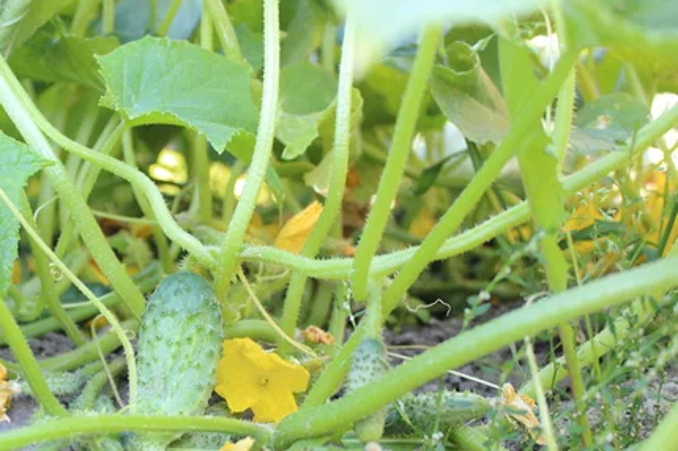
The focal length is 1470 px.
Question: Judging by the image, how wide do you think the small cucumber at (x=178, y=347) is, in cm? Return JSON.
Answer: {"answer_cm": 4.4}

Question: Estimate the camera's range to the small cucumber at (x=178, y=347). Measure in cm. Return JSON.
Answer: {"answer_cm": 78.3}

